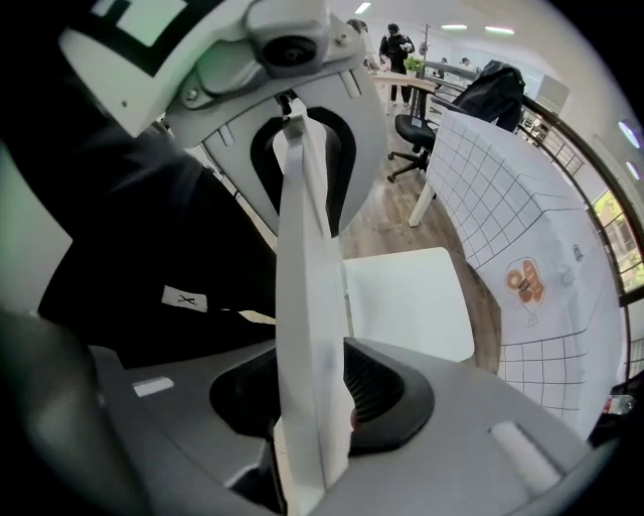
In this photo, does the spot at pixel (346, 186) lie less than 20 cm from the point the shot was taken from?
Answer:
Yes.
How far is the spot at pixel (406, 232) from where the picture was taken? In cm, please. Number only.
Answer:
100.8
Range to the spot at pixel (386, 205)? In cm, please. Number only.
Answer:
112.7
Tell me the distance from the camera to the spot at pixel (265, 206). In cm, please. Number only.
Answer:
9.5
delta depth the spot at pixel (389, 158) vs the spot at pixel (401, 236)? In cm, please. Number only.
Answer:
35.7
